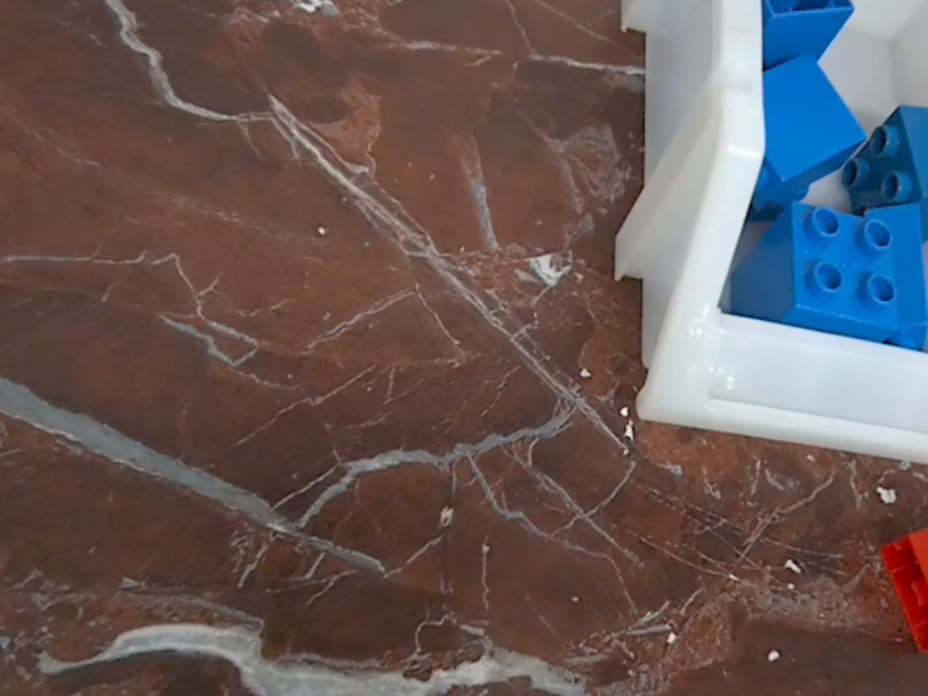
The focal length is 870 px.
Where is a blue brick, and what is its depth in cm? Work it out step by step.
Location: (814, 278)
Endpoints: (811, 327), (834, 209)
Apparent size = √((834 − 811)² + (327 − 209)²) = 120 px
Real size ≈ 3.4 cm
Distance from the camera = focal length × real size ÷ apparent size = 870 × 3.4 ÷ 120 = 24.6 cm
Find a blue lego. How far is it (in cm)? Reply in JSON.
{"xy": [807, 5], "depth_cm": 27.7}
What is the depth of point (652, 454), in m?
0.251
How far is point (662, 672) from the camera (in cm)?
23.2
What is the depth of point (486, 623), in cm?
22.3
